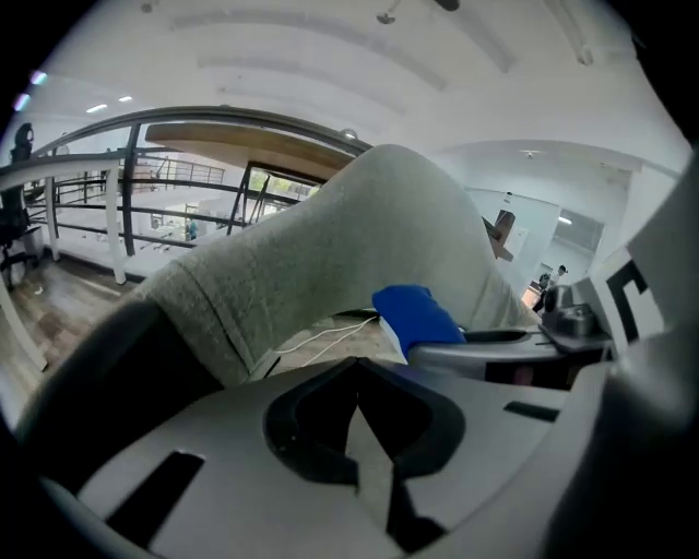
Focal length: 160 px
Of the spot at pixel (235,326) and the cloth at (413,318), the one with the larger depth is the cloth at (413,318).
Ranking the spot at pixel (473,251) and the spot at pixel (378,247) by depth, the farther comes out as the spot at pixel (473,251).
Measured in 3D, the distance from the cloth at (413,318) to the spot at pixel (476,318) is 27 cm.
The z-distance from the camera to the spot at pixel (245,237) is 8 cm.
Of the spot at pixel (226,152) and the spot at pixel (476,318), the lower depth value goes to the spot at pixel (226,152).
